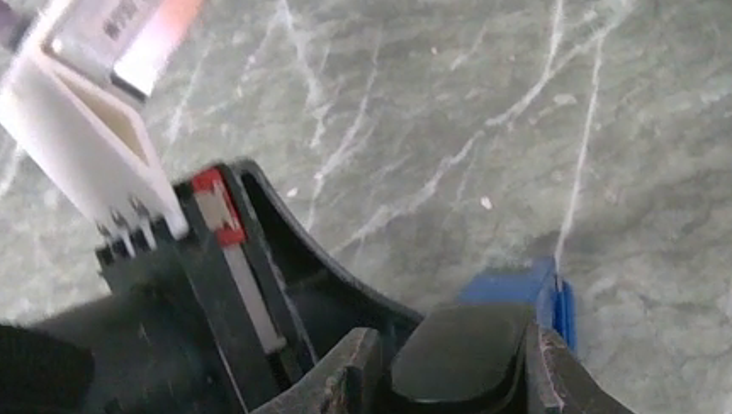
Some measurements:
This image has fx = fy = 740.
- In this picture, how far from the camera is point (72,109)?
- Roughly 7.1 in from the viewpoint.
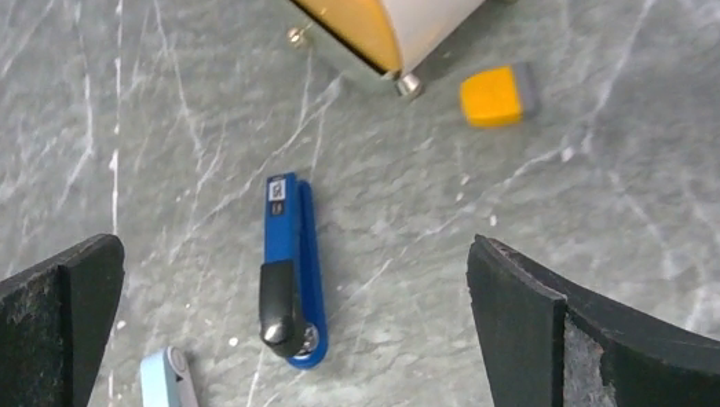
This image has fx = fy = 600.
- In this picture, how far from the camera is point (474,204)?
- Roughly 18.5 in from the viewpoint.
